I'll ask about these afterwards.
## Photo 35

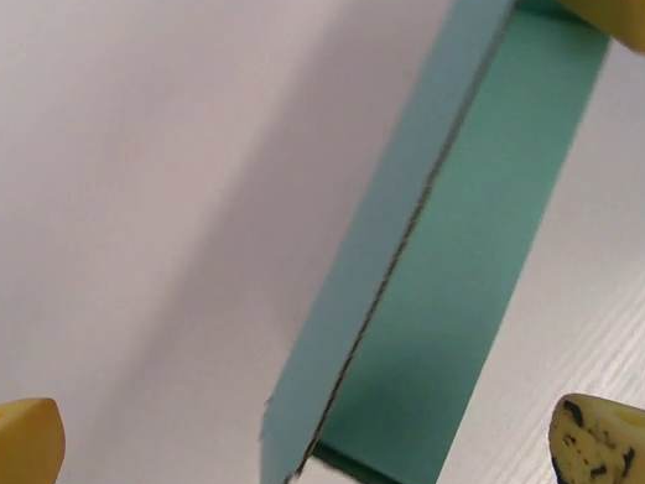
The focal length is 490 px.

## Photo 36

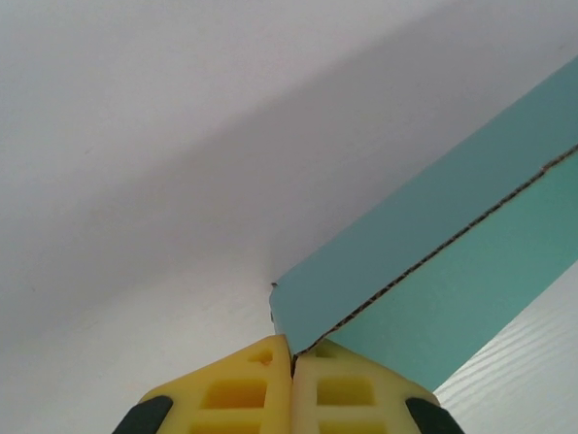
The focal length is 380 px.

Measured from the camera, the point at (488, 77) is 9.4 in away.
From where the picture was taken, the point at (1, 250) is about 8.1 in away.
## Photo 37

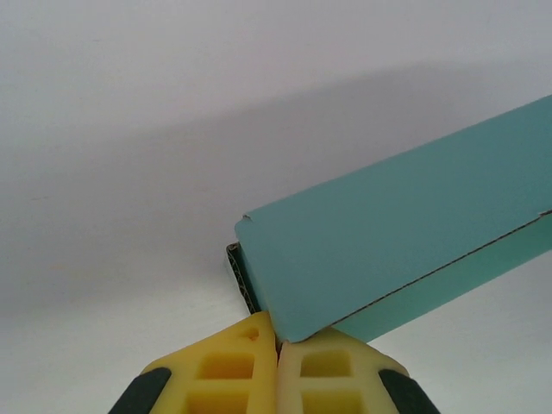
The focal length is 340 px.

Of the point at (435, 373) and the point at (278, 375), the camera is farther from the point at (435, 373).
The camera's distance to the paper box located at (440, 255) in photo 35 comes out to 6.0 in.
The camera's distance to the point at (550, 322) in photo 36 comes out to 8.8 in.
